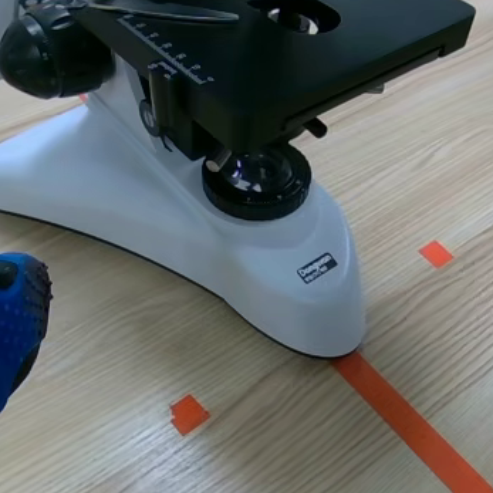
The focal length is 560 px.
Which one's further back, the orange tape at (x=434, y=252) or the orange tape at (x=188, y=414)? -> The orange tape at (x=434, y=252)
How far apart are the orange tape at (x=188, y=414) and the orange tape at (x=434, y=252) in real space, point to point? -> 0.216 m
